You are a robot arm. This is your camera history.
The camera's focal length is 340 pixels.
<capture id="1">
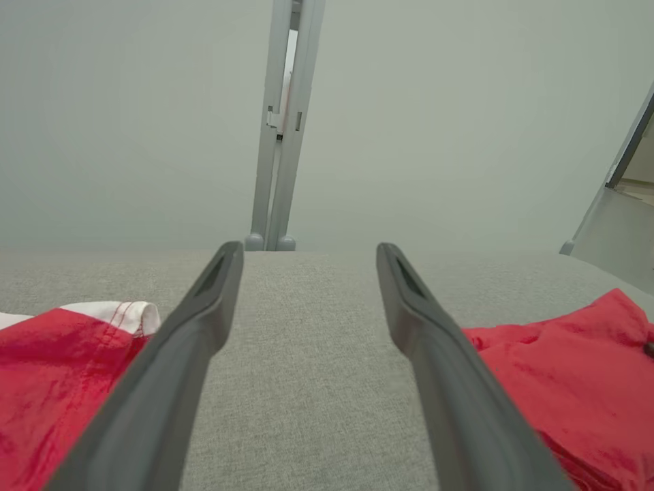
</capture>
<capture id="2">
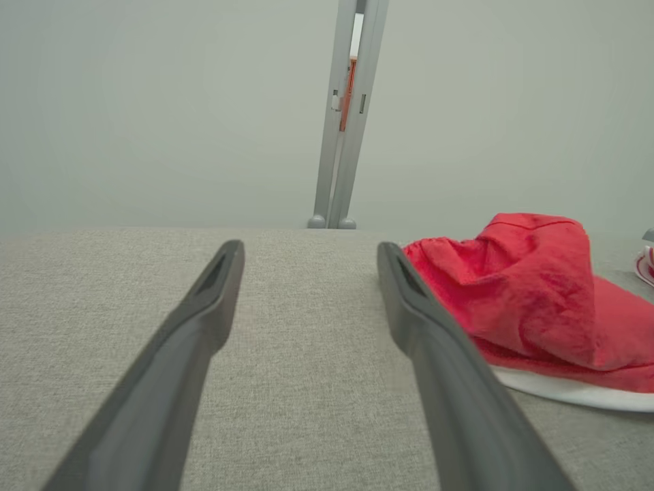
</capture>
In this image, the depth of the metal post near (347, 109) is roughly 646 mm.
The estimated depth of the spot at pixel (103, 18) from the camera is 482 mm.
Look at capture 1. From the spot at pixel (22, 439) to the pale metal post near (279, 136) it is 584 mm.
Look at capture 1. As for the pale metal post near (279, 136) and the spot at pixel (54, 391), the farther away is the pale metal post near (279, 136).
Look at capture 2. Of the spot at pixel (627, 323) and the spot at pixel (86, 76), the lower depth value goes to the spot at pixel (627, 323).
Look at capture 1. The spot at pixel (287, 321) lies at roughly 291 mm from the camera.
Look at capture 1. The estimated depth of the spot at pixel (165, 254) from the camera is 366 mm.
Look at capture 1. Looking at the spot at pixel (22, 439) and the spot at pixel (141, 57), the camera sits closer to the spot at pixel (22, 439).
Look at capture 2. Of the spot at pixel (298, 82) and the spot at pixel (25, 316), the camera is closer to the spot at pixel (25, 316).
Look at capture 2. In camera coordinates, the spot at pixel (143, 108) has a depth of 565 mm.
